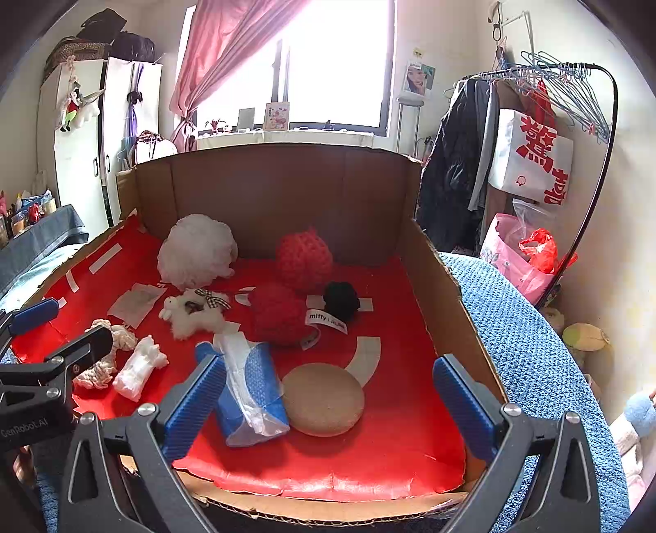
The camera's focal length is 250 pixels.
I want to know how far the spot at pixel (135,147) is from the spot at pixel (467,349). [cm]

~190.5 cm

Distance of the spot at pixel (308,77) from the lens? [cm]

The depth is 138.3 cm.

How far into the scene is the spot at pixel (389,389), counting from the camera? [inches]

Roughly 6.4 in from the viewpoint.

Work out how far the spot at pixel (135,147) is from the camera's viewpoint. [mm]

It's about 1093 mm away.

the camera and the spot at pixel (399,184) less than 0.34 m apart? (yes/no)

yes

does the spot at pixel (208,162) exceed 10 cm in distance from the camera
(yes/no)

yes

